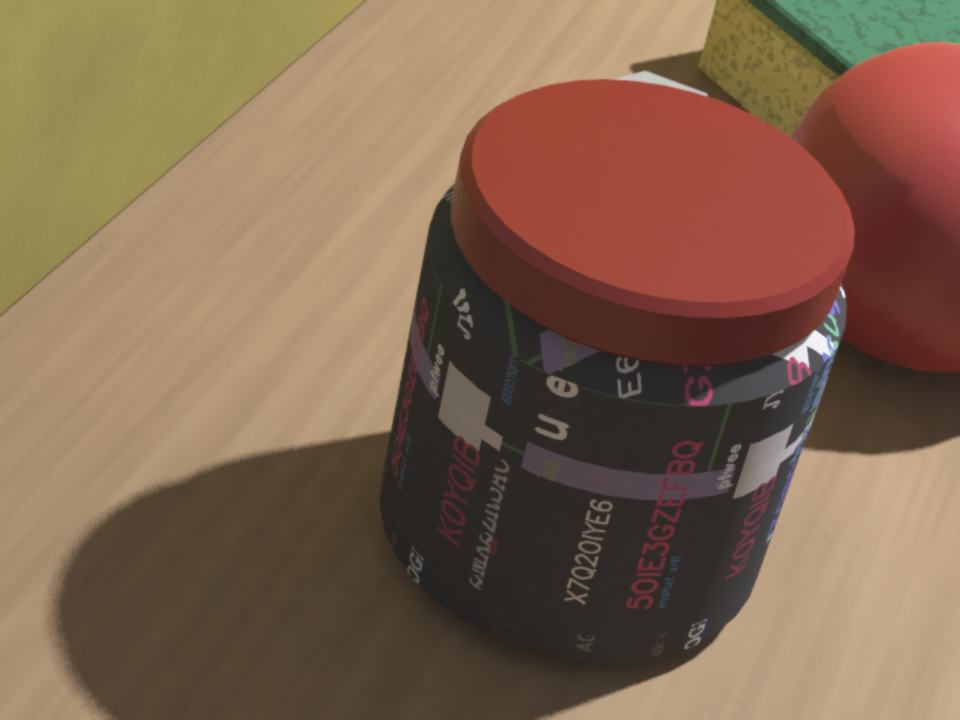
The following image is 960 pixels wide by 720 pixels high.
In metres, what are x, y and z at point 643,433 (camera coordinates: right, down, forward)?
(0.030, 0.014, 0.400)

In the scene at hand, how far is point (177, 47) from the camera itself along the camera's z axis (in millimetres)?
528

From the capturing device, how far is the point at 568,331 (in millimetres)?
394

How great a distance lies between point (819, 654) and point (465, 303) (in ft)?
0.386

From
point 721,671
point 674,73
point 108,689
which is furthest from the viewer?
point 674,73

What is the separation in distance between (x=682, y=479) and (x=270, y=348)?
0.443 feet

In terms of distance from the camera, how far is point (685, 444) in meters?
0.403

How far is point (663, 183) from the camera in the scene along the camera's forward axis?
0.416 meters

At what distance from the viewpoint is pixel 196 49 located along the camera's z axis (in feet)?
1.768

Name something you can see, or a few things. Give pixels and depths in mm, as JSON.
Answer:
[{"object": "jar", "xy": [612, 367], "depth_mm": 395}]

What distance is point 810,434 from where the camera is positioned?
0.517 metres

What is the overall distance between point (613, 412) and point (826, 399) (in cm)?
14.5

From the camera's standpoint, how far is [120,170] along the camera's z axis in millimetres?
526

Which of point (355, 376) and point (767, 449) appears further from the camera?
point (355, 376)

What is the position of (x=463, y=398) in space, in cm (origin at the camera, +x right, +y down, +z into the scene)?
(-0.3, 0.7, 41.4)

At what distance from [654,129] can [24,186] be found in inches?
5.77

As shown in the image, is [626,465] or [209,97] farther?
[209,97]

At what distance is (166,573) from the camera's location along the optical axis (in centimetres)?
44.6
